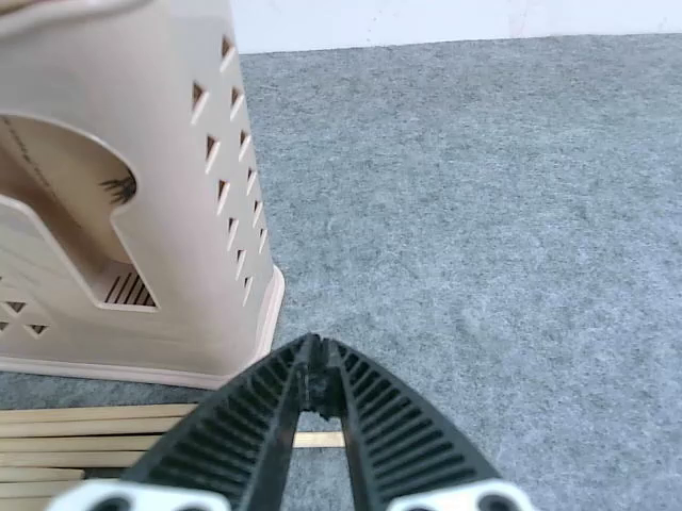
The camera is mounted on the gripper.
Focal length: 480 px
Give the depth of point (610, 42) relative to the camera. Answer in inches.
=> 16.8 inches
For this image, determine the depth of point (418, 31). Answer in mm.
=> 419 millimeters
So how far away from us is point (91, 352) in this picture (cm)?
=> 19.7 centimeters
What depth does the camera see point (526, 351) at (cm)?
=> 21.8 centimeters
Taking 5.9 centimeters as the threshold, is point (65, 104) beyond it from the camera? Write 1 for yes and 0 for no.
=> 1
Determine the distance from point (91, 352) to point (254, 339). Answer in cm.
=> 6.5 centimeters
